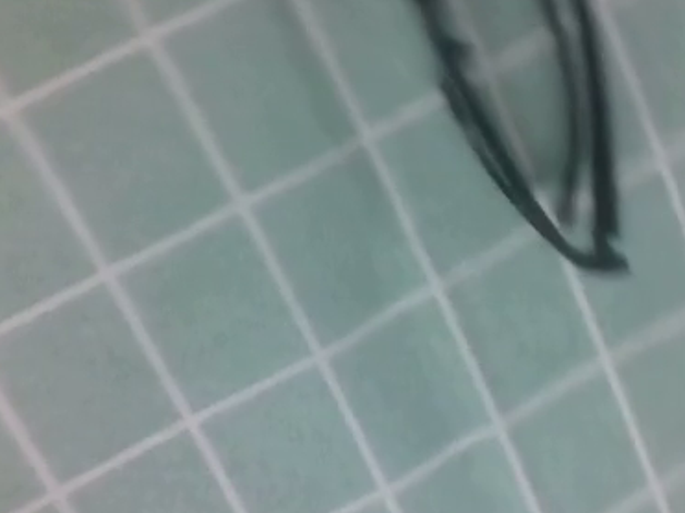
**Question:** distance from camera to the spot at pixel (608,240), in inches?
**Answer:** 13.1

**Question:** distance from camera to the spot at pixel (438,449), in inches?
**Answer:** 13.0

**Question:** how far the spot at pixel (287,417) from the spot at pixel (102,377)
I need it in inches.
**Answer:** 2.1

**Question:** What's the distance from my viewpoint to the spot at pixel (191,508), in inches?
**Answer:** 12.3

**Question:** I want to know how far the spot at pixel (95,17) is from the spot at pixel (608,240). I need it in inches.
**Answer:** 6.3

**Question:** Depth reading at the spot at pixel (102,377), in inches?
**Answer:** 11.7

**Question:** How far from the spot at pixel (438,449) is the spot at pixel (390,128), in inches?
**Answer:** 3.8

